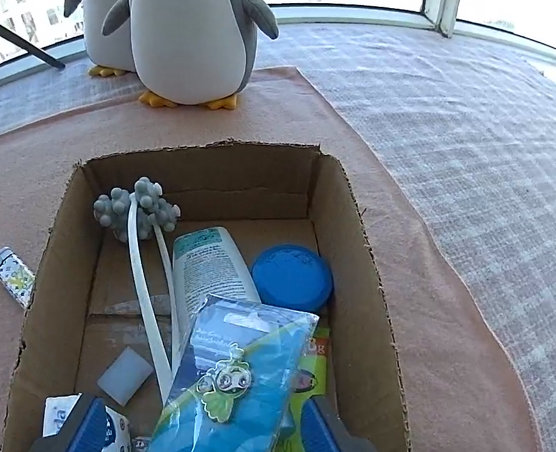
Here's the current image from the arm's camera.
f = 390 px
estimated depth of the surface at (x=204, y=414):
145 mm
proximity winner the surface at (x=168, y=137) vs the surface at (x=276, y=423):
the surface at (x=276, y=423)
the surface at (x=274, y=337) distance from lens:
166 mm
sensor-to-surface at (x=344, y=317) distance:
212 mm
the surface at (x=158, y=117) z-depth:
375 mm
